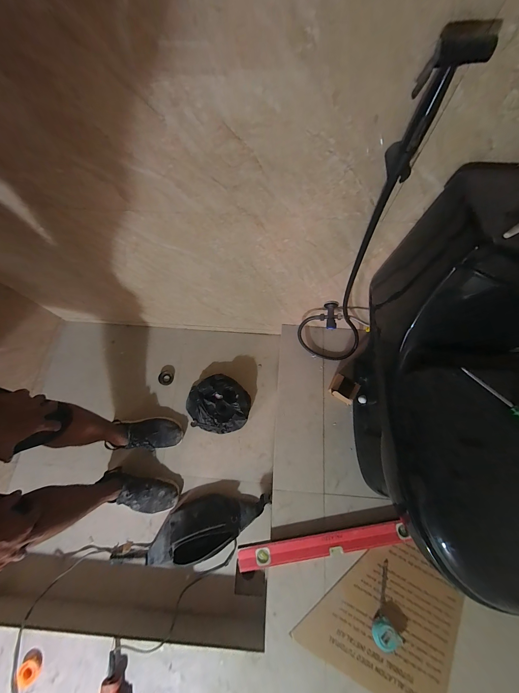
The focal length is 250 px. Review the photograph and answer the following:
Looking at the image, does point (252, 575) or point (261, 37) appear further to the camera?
point (252, 575)

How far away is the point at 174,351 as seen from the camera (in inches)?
42.72

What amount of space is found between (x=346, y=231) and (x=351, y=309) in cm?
36.7

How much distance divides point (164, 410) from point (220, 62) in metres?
1.000

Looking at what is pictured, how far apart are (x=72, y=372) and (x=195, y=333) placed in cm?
55.1

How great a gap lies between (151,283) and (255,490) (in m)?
0.812

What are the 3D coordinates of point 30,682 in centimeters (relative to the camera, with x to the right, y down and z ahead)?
(-61.8, 90.8, 67.0)

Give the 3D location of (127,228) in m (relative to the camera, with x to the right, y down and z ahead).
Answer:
(-0.309, -0.275, 0.581)

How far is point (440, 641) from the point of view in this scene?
0.693 meters

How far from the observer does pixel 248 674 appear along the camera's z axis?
68.2cm

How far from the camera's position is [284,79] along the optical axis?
32.0 centimetres

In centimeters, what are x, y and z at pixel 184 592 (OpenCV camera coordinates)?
(-25.0, 81.4, 82.2)

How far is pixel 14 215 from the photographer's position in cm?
57.3

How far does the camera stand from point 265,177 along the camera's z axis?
437mm

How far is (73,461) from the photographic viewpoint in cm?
97.3

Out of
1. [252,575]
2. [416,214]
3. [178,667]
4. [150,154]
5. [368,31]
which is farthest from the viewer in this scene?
[252,575]

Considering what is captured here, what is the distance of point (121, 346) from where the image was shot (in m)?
1.097

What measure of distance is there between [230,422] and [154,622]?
1.994ft

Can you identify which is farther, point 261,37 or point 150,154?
point 150,154

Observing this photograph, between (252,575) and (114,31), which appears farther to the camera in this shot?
(252,575)

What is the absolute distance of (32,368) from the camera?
101.3 centimetres

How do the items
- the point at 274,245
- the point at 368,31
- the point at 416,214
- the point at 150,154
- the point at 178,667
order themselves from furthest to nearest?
the point at 178,667 > the point at 274,245 > the point at 416,214 > the point at 150,154 > the point at 368,31

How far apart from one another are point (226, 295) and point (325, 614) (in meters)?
0.994
